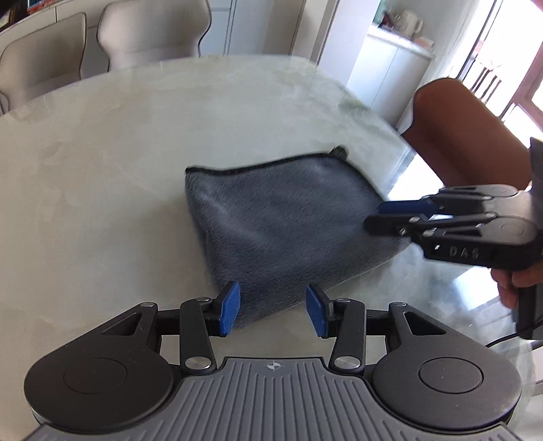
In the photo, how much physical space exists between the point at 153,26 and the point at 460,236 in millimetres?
1132

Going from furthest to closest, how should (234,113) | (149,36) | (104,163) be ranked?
(149,36)
(234,113)
(104,163)

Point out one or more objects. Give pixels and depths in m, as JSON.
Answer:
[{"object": "brown chair", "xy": [458, 135], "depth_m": 0.595}, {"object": "dark grey towel", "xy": [278, 220], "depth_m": 0.217}, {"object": "pale marble table", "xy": [101, 170], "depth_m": 0.237}]

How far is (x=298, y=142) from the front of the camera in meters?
0.33

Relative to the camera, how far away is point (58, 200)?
0.667ft

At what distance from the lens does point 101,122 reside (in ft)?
0.93

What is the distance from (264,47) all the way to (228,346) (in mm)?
1462

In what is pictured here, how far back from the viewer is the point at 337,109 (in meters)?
0.41

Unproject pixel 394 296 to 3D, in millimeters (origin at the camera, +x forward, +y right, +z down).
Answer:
(224, 118, 66)

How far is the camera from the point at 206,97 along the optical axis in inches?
13.91

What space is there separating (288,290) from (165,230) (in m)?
0.12

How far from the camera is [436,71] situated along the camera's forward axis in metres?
1.44

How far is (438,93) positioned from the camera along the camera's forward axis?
603 mm

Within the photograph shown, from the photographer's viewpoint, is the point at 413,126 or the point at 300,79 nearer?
the point at 300,79

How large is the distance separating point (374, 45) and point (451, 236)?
5.579 ft

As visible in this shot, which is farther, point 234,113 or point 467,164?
point 467,164

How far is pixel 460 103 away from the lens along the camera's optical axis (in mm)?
564

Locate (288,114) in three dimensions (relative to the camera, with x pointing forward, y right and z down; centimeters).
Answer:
(36.4, 2.3, -17.6)
